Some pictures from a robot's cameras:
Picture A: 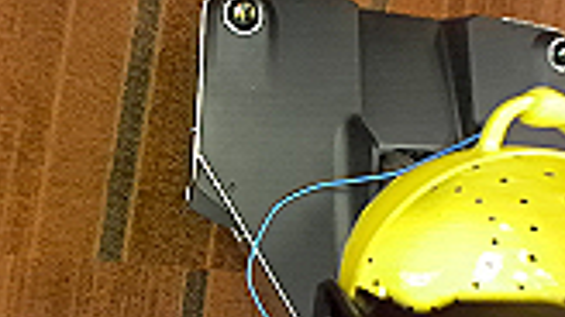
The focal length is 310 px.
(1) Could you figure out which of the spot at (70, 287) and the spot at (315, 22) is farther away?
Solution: the spot at (70, 287)
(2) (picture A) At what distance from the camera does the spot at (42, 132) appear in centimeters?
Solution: ~64.0cm
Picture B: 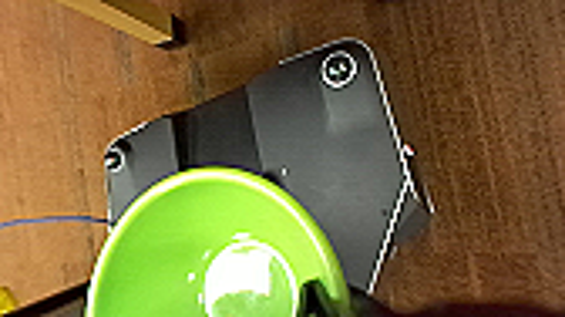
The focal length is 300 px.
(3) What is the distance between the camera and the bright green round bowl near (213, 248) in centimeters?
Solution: ~17.5cm
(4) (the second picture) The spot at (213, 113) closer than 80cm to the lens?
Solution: yes
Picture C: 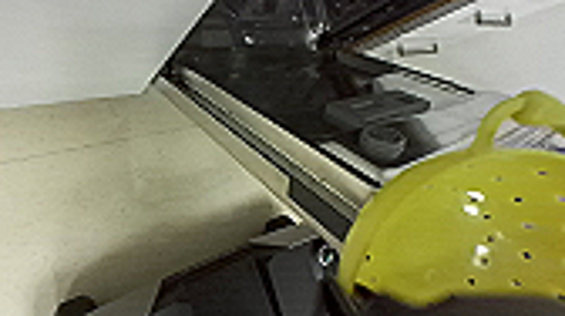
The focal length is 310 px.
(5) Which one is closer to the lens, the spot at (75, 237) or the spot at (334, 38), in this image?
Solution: the spot at (75, 237)
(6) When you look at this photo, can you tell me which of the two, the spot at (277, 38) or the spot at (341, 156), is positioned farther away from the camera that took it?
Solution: the spot at (277, 38)
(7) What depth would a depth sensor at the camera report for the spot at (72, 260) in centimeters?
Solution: ~73.4cm
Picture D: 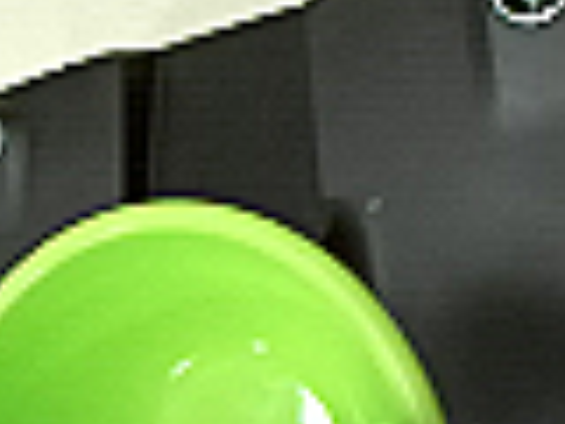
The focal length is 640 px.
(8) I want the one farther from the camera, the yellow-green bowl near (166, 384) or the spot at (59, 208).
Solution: the spot at (59, 208)
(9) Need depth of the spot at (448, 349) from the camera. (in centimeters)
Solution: ~43.3cm
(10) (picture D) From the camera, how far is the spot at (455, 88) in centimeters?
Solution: ~44.7cm
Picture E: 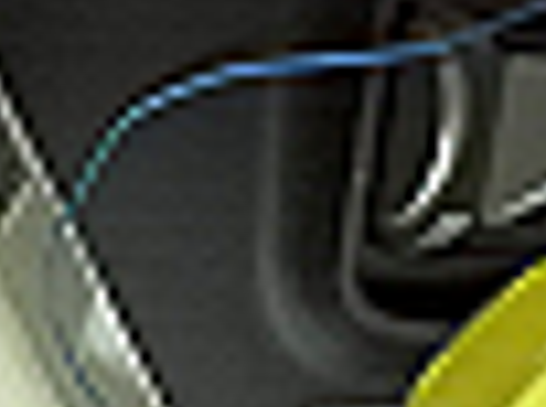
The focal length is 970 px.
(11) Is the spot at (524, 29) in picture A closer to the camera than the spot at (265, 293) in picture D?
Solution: no
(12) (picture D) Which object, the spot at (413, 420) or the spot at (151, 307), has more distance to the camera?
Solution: the spot at (151, 307)
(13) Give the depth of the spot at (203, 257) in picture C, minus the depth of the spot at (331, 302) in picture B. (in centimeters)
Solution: 78.5cm
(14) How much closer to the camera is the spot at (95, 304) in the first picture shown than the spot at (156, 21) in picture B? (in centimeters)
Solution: 14.1cm
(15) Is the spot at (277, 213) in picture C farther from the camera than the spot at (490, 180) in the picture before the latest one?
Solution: yes
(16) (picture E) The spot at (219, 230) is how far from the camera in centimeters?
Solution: ~49.6cm
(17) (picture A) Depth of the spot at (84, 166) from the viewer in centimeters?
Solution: ~65.4cm
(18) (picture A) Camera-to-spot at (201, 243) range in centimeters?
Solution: ~70.0cm
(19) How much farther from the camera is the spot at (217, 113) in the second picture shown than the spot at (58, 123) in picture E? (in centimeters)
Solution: 14.7cm
